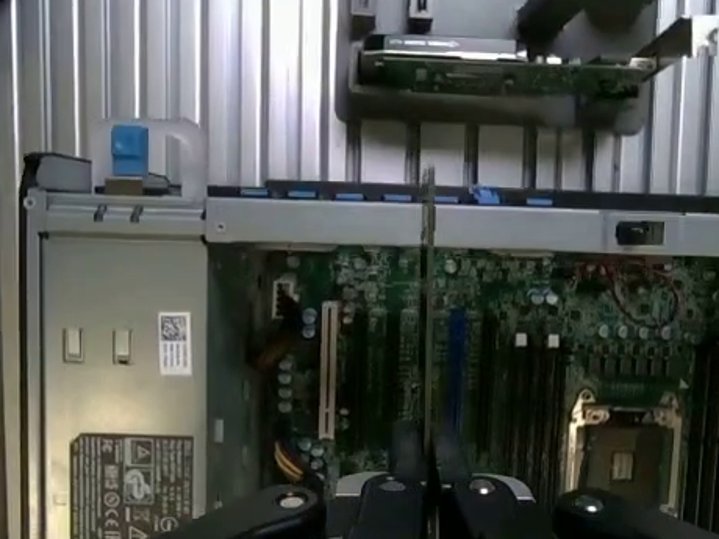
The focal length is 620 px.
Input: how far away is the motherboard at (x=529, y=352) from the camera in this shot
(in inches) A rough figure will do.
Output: 16 in.
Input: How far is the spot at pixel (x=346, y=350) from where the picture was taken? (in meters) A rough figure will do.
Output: 0.40 m.
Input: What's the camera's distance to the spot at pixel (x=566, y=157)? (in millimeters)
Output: 410 mm.
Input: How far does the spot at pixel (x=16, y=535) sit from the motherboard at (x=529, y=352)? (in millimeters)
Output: 369 mm.
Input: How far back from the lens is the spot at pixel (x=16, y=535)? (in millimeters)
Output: 423 mm.
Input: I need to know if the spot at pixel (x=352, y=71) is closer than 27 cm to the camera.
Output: No.
